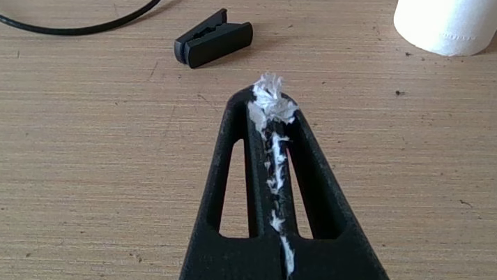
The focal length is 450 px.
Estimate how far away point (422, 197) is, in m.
0.28
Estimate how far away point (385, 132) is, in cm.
31.7
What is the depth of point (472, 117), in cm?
32.7
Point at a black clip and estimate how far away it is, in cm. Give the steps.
Position in the image: (212, 38)
Edge pixels: (173, 54), (247, 22)
Apparent size = √((247 − 173)² + (54 − 22)²) = 81 px
Real size ≈ 6.4 cm
Depth = focal length × real size / apparent size = 450 × 6.4 / 81 = 35.6 cm
